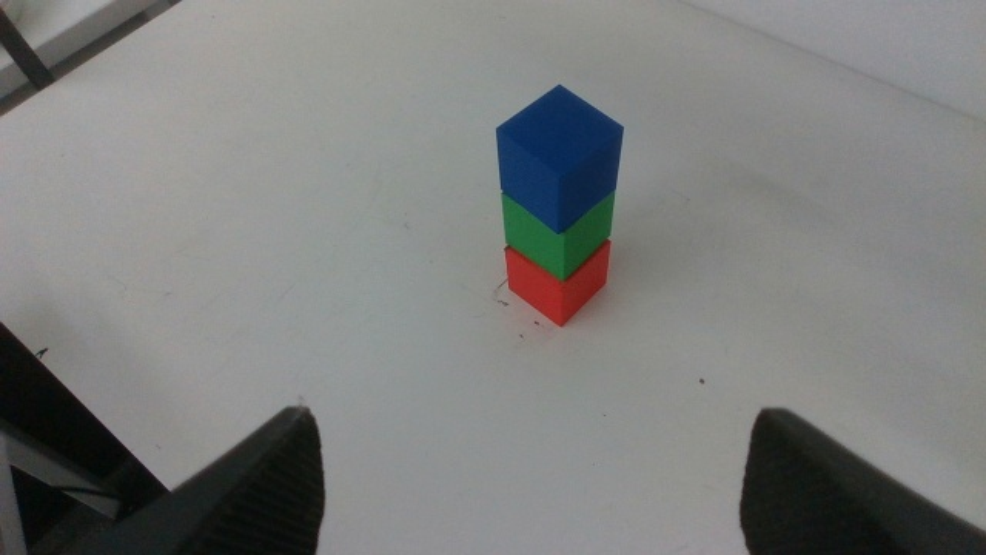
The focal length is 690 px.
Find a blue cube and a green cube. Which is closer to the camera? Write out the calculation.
Blue cube: at (560, 141), depth ~ 36.2 cm
Green cube: at (560, 252), depth ~ 41.3 cm
Comparison: 36.2 < 41.3
Closer: blue cube
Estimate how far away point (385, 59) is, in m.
0.662
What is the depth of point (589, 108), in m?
0.372
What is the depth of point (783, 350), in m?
0.470
